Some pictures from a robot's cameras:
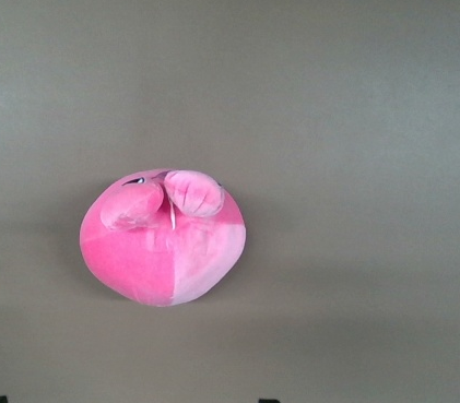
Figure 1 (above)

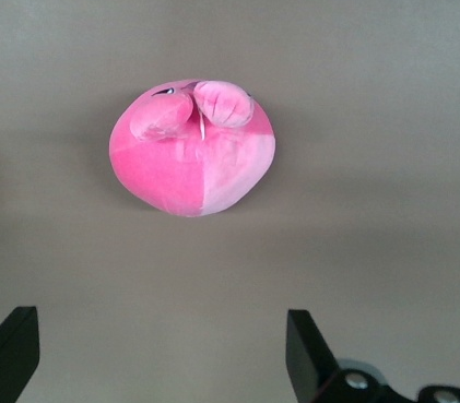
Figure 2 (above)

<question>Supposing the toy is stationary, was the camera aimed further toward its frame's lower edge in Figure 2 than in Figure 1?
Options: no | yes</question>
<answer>yes</answer>
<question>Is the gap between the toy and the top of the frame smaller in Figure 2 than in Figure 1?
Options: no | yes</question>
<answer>yes</answer>
